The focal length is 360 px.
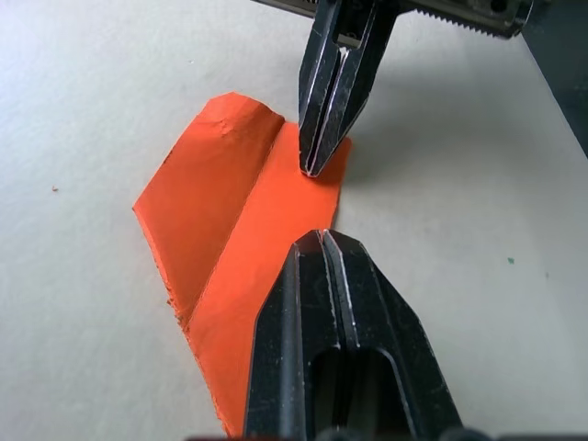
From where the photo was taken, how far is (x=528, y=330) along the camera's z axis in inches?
5.20

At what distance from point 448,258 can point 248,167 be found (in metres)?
0.09

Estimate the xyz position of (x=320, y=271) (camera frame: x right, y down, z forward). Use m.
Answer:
(0.005, 0.010, 0.072)

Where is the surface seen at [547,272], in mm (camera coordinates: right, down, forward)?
(104, 22, 147)

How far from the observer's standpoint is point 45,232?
0.13 metres

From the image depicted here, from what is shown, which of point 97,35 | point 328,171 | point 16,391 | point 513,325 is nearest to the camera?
point 16,391

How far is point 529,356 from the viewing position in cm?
12.7

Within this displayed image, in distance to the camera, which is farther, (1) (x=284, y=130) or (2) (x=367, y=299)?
(1) (x=284, y=130)

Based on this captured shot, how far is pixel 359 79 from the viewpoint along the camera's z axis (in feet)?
0.46

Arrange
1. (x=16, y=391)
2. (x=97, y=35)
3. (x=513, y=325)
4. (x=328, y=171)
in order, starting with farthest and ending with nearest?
(x=97, y=35)
(x=328, y=171)
(x=513, y=325)
(x=16, y=391)

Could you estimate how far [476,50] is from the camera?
0.23 m

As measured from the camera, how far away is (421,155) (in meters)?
0.17

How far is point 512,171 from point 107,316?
187 mm

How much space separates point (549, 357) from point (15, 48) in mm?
274

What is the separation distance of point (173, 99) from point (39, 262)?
0.09 m

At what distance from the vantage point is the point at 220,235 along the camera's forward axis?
0.13 metres

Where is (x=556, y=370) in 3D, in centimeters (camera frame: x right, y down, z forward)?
(9.2, 5.3, 12.5)

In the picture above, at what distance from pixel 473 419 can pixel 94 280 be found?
0.13 meters

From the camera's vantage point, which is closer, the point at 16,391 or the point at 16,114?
the point at 16,391

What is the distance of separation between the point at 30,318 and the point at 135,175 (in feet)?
0.20

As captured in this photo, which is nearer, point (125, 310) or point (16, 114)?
point (125, 310)

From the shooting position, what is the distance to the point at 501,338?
0.424 ft

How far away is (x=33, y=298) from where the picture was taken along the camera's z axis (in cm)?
11.7
